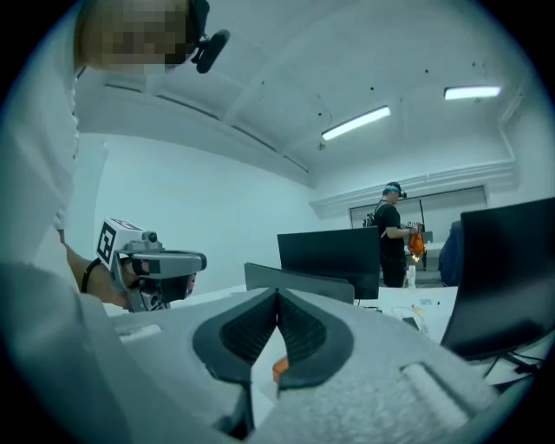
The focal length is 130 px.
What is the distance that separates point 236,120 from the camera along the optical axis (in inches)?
85.31

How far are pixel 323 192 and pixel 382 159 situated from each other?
1.80m

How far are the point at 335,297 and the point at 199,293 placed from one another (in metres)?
1.64

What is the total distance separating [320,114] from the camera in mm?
2099

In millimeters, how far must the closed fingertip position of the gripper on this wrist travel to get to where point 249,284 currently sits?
966

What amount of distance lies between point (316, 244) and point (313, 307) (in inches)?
27.29

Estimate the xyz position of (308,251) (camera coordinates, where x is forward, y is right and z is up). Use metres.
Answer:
(0.769, 0.176, -0.178)

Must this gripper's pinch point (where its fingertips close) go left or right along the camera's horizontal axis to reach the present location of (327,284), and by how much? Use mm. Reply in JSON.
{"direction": "right", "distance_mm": 215}

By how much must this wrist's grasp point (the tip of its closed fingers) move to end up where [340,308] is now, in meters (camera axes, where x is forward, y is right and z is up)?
(-0.042, 0.043, 0.002)

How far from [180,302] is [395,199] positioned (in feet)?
8.03

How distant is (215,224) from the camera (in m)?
1.70

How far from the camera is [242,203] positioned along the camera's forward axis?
207.2 centimetres

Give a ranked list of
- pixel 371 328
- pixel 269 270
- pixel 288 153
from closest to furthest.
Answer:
pixel 371 328
pixel 269 270
pixel 288 153

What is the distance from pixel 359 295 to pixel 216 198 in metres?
1.94

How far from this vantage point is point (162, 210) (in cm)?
125.2

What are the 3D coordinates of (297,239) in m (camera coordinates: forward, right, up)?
(0.814, 0.118, -0.114)

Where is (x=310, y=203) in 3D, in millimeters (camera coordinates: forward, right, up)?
(3552, 854, 508)

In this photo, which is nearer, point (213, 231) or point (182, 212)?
point (182, 212)

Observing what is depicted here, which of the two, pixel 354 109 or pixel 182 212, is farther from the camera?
pixel 354 109

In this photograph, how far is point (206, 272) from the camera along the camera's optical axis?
1496mm

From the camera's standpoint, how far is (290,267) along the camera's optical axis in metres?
0.87

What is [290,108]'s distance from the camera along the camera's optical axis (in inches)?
79.52

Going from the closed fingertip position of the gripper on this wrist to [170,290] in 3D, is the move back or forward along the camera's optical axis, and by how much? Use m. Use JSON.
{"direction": "forward", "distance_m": 0.065}

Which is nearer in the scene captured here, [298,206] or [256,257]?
[256,257]

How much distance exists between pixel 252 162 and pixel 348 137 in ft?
7.75

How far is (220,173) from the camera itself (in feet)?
6.18

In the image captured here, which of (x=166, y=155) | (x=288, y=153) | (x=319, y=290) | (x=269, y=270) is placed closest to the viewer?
(x=319, y=290)
